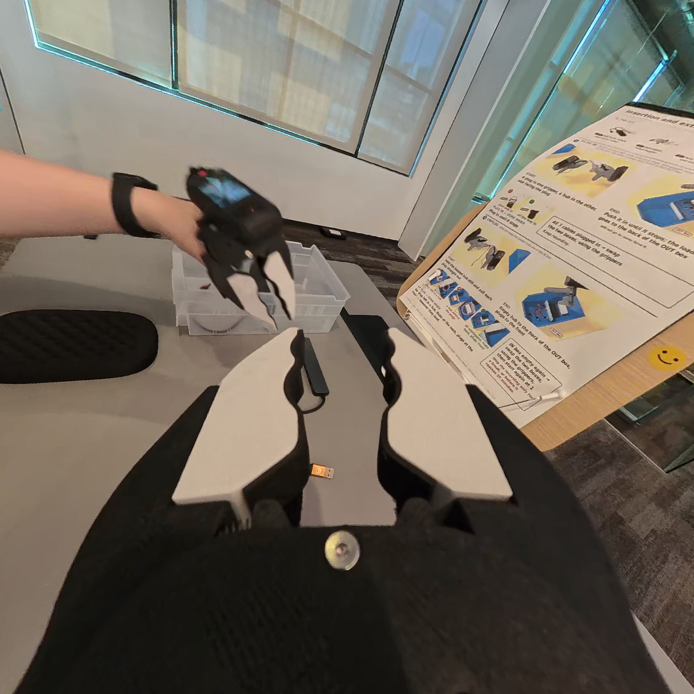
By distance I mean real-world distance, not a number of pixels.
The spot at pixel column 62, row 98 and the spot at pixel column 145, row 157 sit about 47 cm from each other.
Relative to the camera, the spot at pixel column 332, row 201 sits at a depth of 306 cm.
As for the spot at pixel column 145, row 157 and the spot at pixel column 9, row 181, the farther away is the spot at pixel column 145, row 157.
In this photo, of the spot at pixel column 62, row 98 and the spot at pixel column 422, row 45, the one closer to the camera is the spot at pixel column 62, row 98.
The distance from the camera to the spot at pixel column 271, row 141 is 249 cm.
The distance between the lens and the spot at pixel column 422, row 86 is 273 cm.
